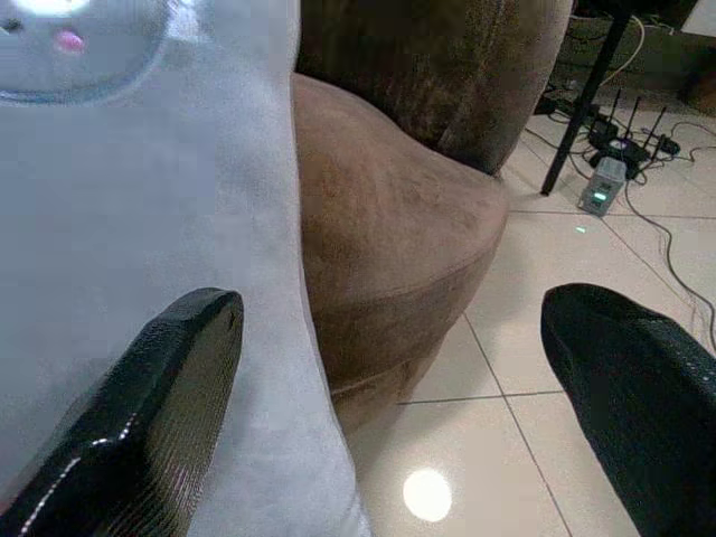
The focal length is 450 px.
1. Between the spot at pixel x=53, y=102 and the spot at pixel x=396, y=280, which is further from where the shot was taken?
[A] the spot at pixel x=53, y=102 [B] the spot at pixel x=396, y=280
B
2. Looking at this photo, what's the depth of the spot at pixel x=167, y=412?
[A] 0.11 meters [B] 0.06 meters
B
3. Has the spot at pixel x=332, y=297 got more than 0.3 meters of space between it and the camera?
[A] No [B] Yes
B
4. Depth of the spot at pixel x=450, y=291 from the viewer?
[A] 0.48 meters [B] 0.93 meters
A
5. Does the gap between the lens and the spot at pixel x=482, y=24 exceed 0.29 meters?
[A] Yes [B] No
A
6. Find the depth of the spot at pixel x=170, y=378.
[A] 0.07 meters [B] 0.03 meters [C] 0.04 meters
A
7. The spot at pixel x=450, y=291 is how far from the spot at pixel x=53, y=102?
[A] 0.88 meters [B] 4.19 meters [C] 0.40 meters [D] 1.92 meters
C
